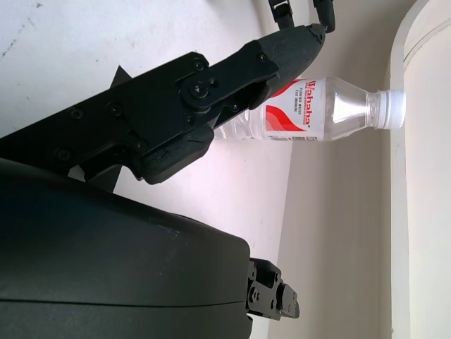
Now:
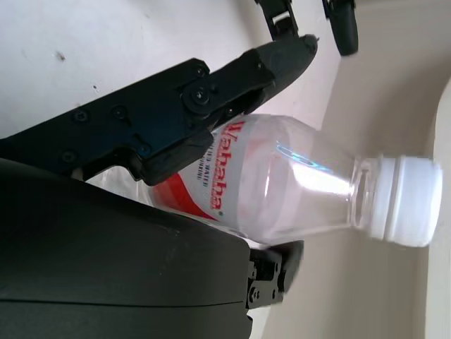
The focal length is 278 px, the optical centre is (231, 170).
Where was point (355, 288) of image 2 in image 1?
[340, 209]
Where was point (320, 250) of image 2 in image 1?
[312, 185]
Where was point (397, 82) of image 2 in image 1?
[358, 43]
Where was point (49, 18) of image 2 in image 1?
[194, 42]
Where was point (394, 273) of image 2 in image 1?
[367, 194]
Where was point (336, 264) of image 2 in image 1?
[325, 194]
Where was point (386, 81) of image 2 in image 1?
[349, 43]
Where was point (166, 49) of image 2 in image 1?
[229, 47]
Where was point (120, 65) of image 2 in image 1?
[214, 62]
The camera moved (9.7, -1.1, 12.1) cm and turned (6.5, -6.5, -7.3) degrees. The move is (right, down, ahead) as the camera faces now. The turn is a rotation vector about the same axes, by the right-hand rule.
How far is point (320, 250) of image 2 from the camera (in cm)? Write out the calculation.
Same point in image 1: (312, 185)
Lens distortion: small
Without the rotation = (312, 185) rotated by (-6.5, 6.5, 7.3) degrees = (344, 231)
Shift in x = 344 - 320 = 24 px
Pixels from centre = 344 - 231 = 113 px
Depth = (focal length * move right - pixels from centre * move ahead) / shift = (278 * 9.7 - 113 * 12.1) / 24 = (2696.6 - 1367.3) / 24 = 1329.3 / 24 = 55.4 cm
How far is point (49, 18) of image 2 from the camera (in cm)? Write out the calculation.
Same point in image 1: (194, 42)
Lens distortion: small
Without the rotation = (194, 42) rotated by (-6.5, 6.5, 7.3) degrees = (240, 78)
Shift in x = 240 - 49 = 191 px
Pixels from centre = 240 - 231 = 9 px
Depth = (focal length * move right - pixels from centre * move ahead) / shift = (278 * 9.7 - 9 * 12.1) / 191 = (2696.6 - 108.9) / 191 = 2587.7 / 191 = 13.5 cm
